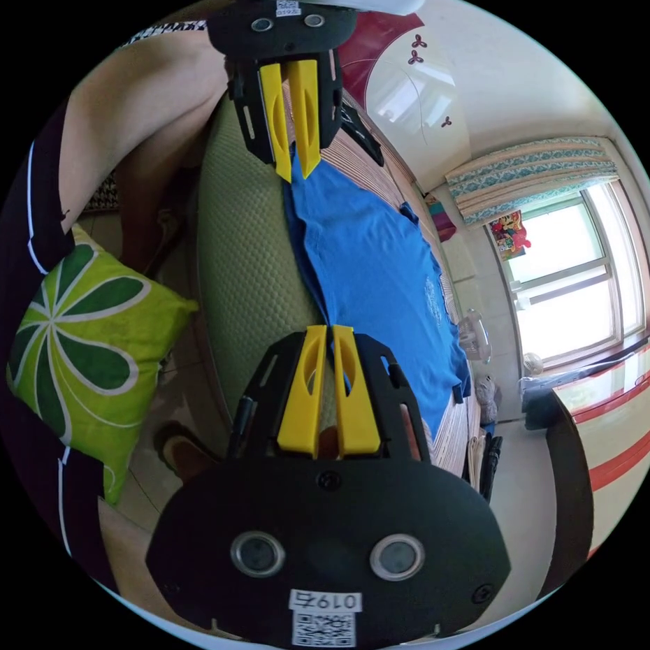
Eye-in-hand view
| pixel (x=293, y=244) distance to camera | 29.2 centimeters. |
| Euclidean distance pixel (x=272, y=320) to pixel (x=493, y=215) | 316.8 centimeters. |
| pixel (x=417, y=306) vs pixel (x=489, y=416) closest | Pixel (x=417, y=306). |
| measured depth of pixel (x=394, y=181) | 116.3 centimeters. |
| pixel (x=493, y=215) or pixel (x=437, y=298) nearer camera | Pixel (x=437, y=298). |
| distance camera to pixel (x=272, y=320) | 28.5 centimeters. |
